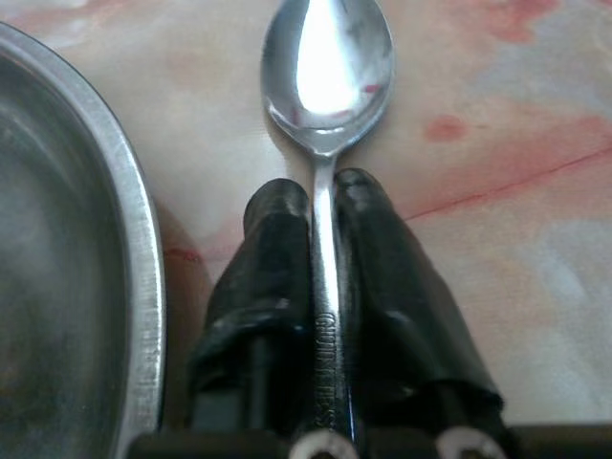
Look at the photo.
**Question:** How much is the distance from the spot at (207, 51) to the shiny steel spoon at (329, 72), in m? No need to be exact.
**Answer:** 0.04 m

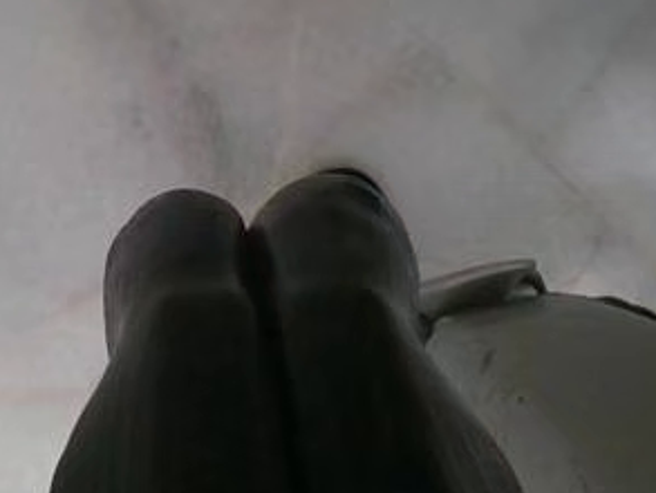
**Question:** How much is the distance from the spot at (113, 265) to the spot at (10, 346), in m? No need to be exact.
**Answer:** 0.58 m

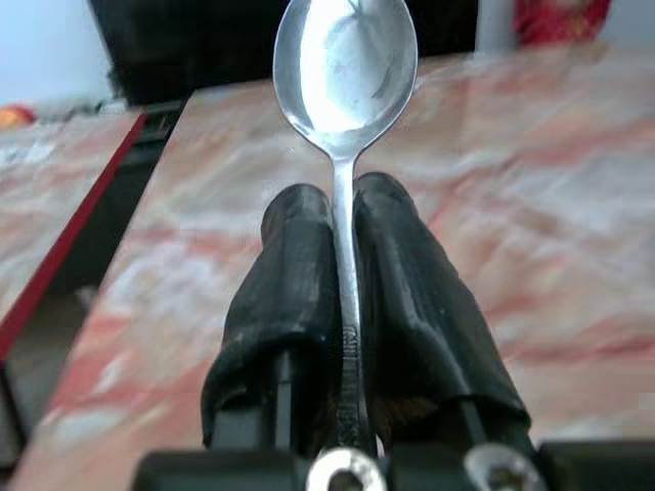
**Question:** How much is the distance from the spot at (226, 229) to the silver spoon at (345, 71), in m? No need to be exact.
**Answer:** 0.23 m

